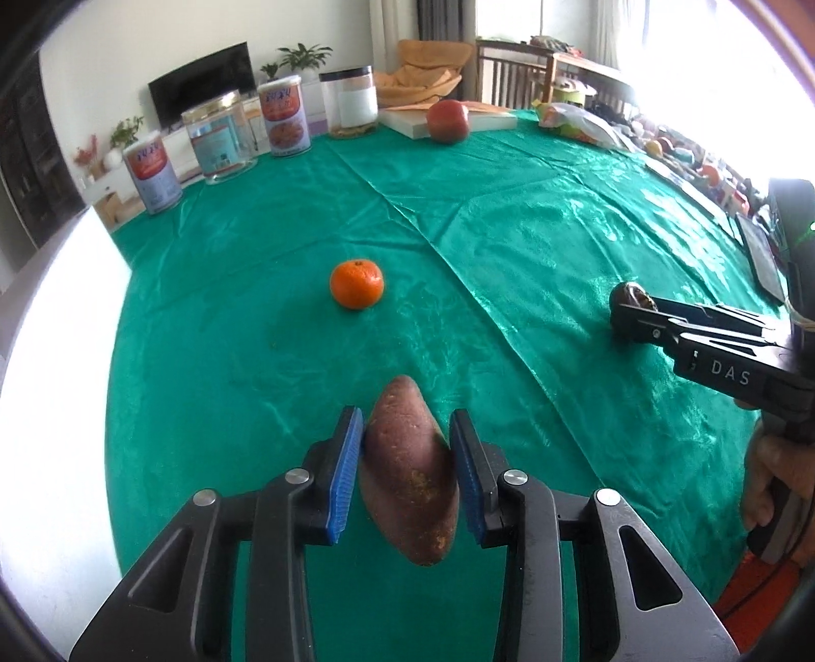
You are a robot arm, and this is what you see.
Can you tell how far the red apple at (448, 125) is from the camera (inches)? 13.5 in
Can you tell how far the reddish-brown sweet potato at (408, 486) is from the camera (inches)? 3.7 in
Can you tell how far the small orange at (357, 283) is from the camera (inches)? 7.2 in
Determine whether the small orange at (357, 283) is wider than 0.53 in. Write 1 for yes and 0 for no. 1
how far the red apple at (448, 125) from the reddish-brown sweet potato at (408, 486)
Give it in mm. 414 mm
